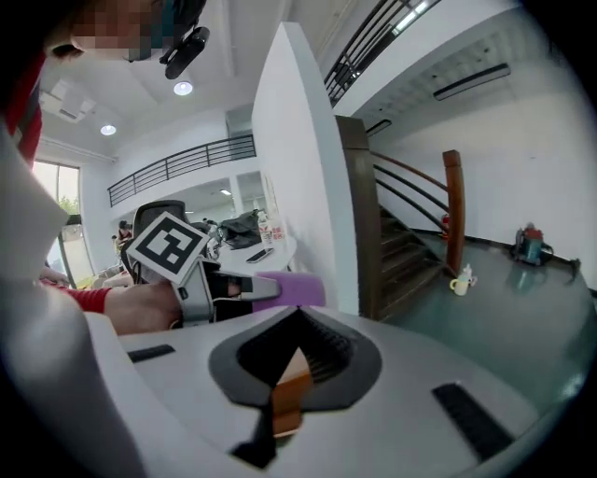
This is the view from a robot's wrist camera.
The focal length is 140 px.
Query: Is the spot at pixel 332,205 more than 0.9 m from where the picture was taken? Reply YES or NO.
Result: NO.
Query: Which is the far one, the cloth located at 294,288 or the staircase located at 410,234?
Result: staircase
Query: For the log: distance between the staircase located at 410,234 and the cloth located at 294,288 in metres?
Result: 1.73
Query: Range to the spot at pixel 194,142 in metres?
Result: 3.11
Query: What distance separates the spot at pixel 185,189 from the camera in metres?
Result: 3.21
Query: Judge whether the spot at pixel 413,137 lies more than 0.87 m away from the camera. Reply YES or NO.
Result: YES.
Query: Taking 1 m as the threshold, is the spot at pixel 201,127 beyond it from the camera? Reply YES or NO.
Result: YES.
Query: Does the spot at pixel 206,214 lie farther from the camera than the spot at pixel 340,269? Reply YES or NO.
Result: YES.
